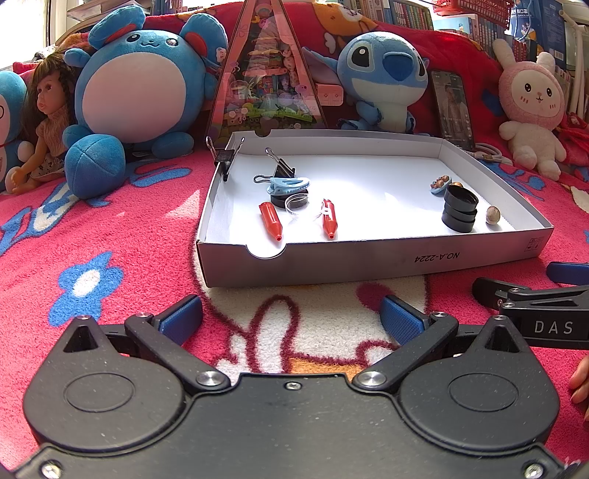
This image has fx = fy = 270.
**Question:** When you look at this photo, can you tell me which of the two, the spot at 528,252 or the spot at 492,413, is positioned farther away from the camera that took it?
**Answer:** the spot at 528,252

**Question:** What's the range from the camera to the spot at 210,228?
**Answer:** approx. 167 mm

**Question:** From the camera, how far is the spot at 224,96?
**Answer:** approx. 343 mm

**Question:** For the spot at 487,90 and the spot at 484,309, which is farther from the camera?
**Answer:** the spot at 487,90

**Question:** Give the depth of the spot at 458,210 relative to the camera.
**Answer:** approx. 210 mm

